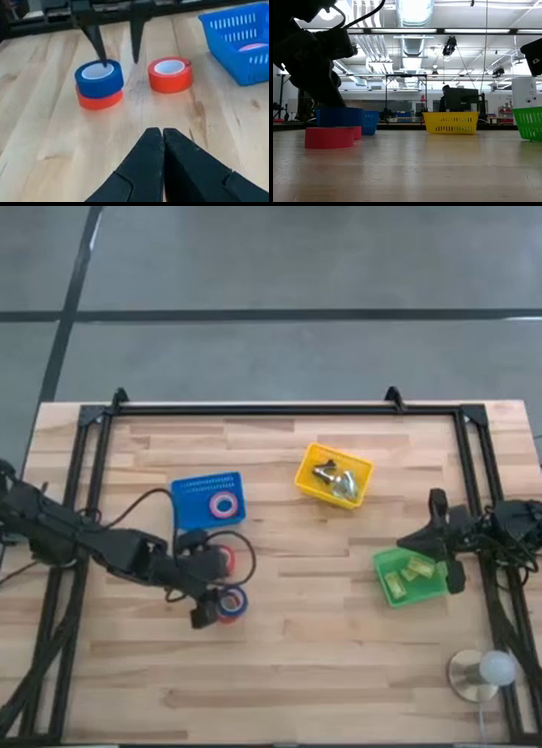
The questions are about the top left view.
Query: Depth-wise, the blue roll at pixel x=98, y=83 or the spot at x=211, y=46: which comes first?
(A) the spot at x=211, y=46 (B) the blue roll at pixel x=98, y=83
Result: B
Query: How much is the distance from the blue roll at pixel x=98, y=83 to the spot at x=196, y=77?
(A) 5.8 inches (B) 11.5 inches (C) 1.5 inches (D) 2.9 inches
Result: A
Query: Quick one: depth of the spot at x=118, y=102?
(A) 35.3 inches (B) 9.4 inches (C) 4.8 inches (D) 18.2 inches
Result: D
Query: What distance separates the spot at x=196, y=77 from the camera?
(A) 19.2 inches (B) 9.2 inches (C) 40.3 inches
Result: A
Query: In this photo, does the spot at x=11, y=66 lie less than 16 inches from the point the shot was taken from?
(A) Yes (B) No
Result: B
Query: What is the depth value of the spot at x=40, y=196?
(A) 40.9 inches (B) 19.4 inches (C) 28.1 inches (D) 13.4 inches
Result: D
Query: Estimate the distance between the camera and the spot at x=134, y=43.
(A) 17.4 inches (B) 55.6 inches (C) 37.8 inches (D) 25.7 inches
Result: A
